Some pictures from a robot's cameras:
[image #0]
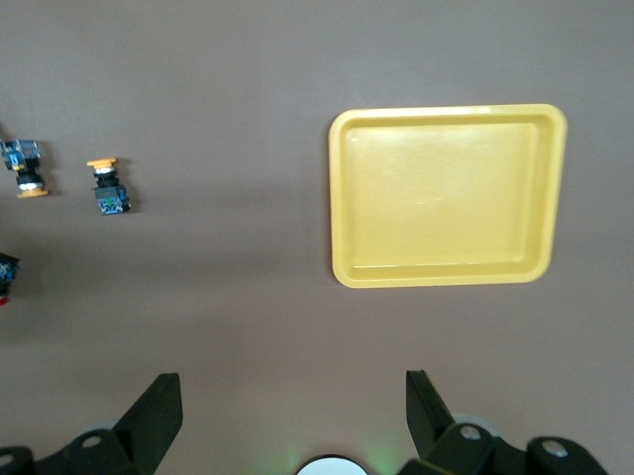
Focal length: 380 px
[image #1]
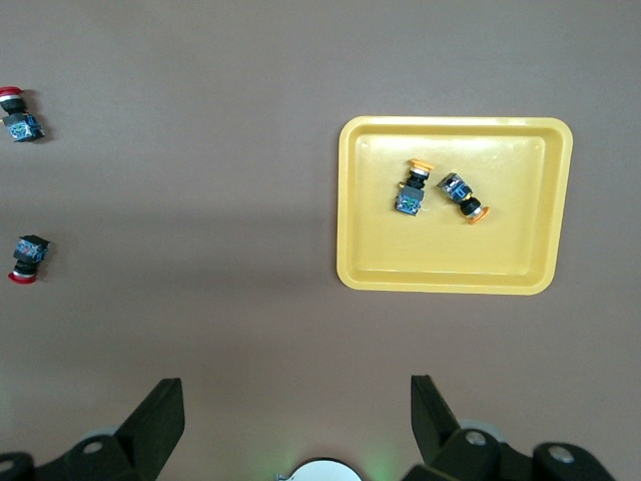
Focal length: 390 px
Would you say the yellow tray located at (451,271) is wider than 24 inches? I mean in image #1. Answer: No
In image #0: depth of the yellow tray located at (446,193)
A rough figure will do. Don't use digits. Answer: Twenty-three inches
